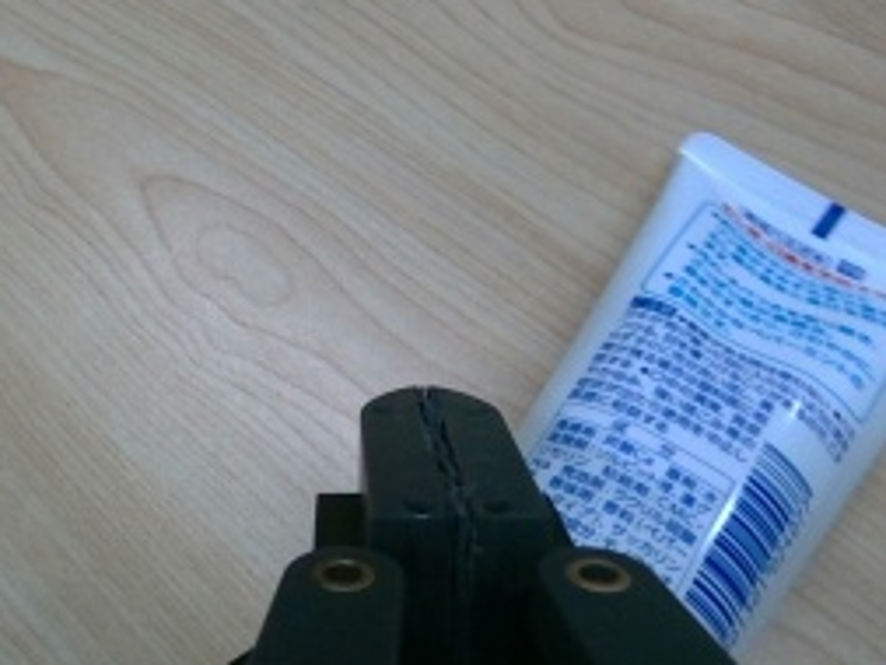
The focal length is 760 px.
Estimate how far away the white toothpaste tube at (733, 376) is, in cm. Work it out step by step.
Real size ≈ 5.1 cm
Edges: (609, 291), (865, 468)
Size in pixels = √((865 − 609)² + (468 − 291)²) = 311 px
Depth = focal length × real size / size in pixels = 760 × 5.1 / 311 = 12.5 cm
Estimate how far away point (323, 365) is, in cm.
14.7
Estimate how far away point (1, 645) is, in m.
0.131
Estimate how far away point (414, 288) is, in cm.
15.2
